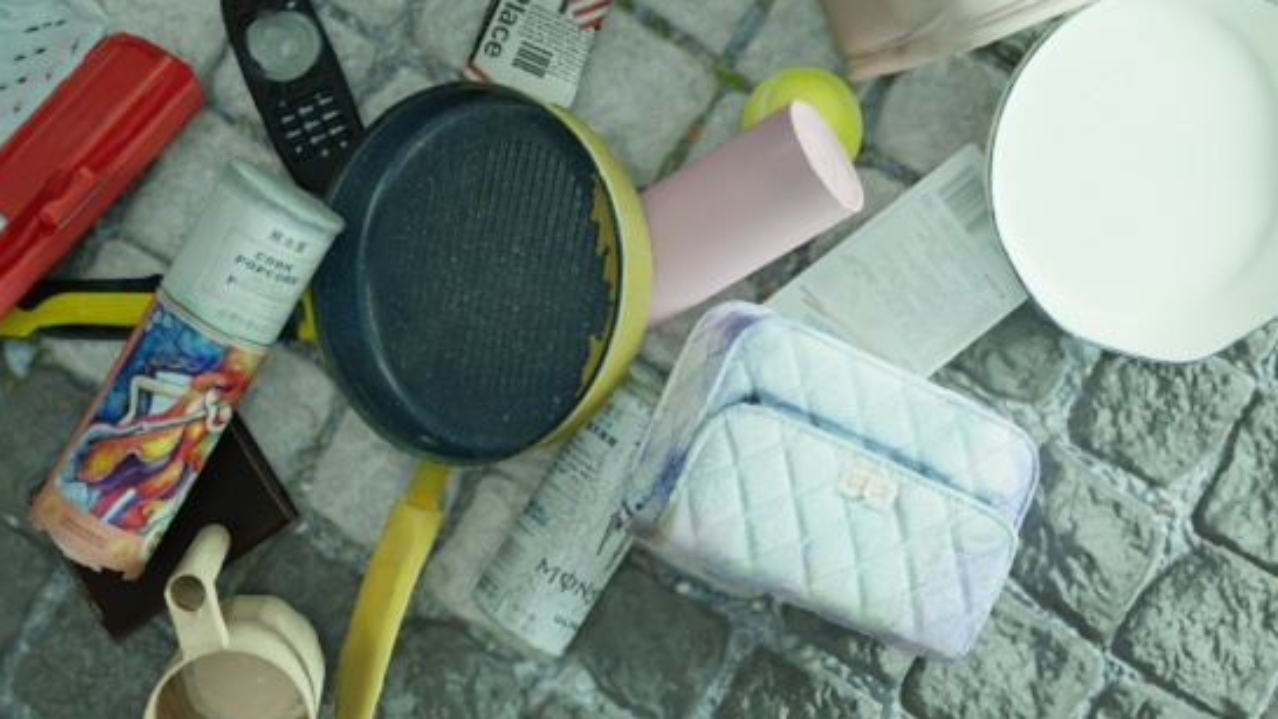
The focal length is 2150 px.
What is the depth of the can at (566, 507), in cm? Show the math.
Edge pixels: (653, 386), (497, 630)
Physical size across the view ≈ 15.3 cm
Apparent size = √((653 - 497)² + (630 - 386)²) = 290 px
Distance from the camera = focal length · physical size / apparent size = 2150 · 15.3 / 290 = 113.4 cm
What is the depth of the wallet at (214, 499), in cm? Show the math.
Edge pixels: (81, 593), (271, 465)
Physical size across the view ≈ 12.5 cm
Apparent size = √((271 - 81)² + (593 - 465)²) = 229 px
Distance from the camera = focal length · physical size / apparent size = 2150 · 12.5 / 229 = 117.4 cm
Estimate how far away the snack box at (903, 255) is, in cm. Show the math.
Edge pixels: (777, 312), (980, 151)
Physical size across the view ≈ 14.0 cm
Apparent size = √((980 - 777)² + (312 - 151)²) = 259 px
Distance from the camera = focal length · physical size / apparent size = 2150 · 14.0 / 259 = 116.2 cm
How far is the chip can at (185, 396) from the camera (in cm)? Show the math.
Edge pixels: (291, 183), (73, 564)
Physical size across the view ≈ 22.9 cm
Apparent size = √((291 - 73)² + (564 - 183)²) = 439 px
Distance from the camera = focal length · physical size / apparent size = 2150 · 22.9 / 439 = 112.2 cm
